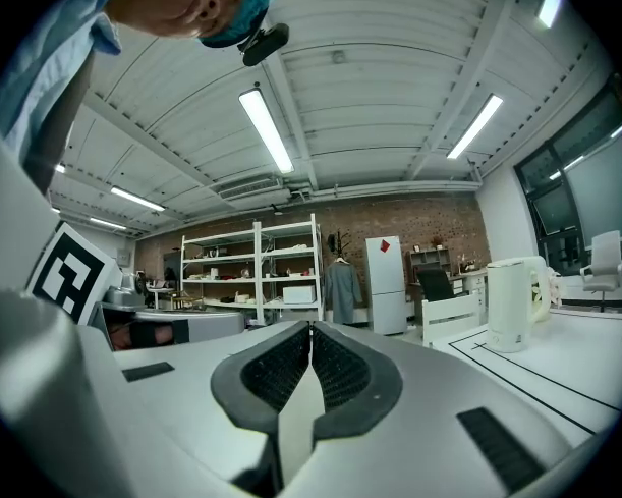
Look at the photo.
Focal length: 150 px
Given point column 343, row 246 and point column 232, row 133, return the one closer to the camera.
point column 232, row 133
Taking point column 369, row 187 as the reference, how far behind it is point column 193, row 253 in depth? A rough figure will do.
0.8 meters
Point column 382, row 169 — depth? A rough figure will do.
2.6 meters
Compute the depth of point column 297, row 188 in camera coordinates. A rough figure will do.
2.8 meters
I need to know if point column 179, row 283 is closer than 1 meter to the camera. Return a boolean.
false
